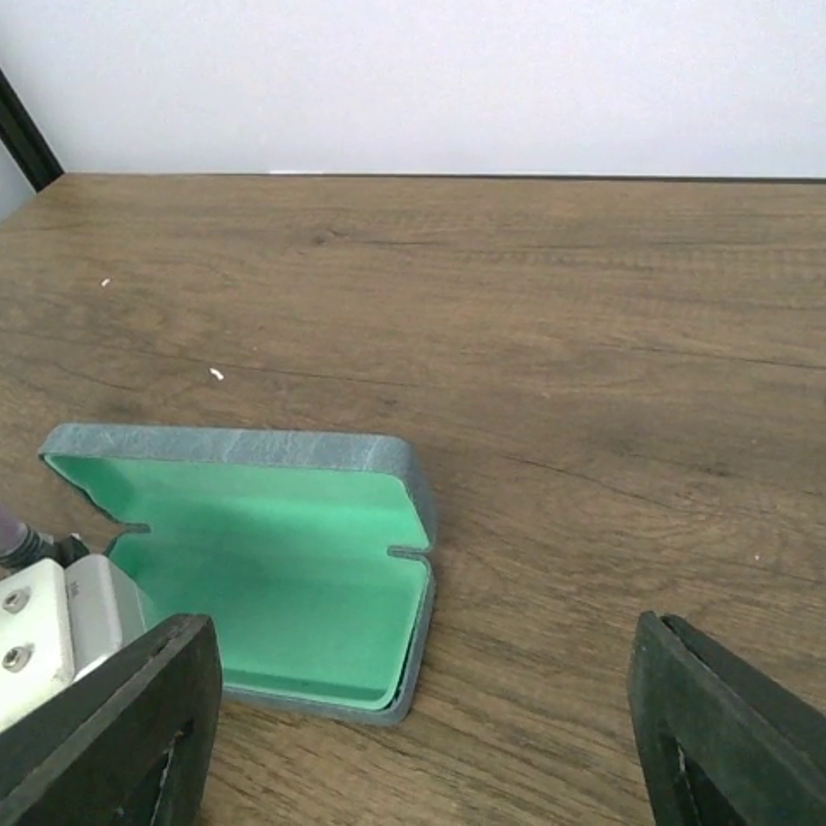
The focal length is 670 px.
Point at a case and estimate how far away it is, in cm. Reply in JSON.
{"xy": [288, 534], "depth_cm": 29.8}
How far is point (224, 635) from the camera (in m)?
0.29
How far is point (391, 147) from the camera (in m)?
0.57
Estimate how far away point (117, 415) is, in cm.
41.5
